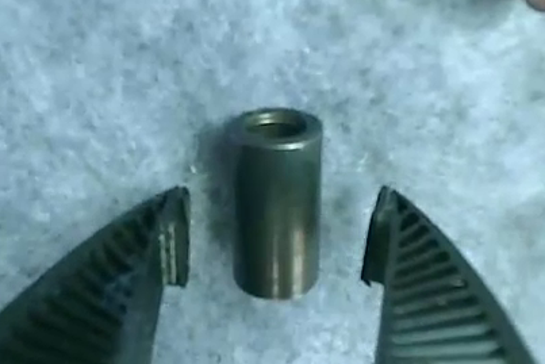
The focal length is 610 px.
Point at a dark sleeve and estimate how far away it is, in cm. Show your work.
Location: (277, 205)
Edges: (277, 108), (277, 298)
Span in the image = 298 − 108 = 190 px
True span ≈ 3.6 cm
Depth = focal length × true span ÷ span in the image = 610 × 3.6 ÷ 190 = 11.6 cm
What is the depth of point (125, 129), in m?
0.120
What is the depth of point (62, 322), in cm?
9.0
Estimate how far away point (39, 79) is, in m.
0.117
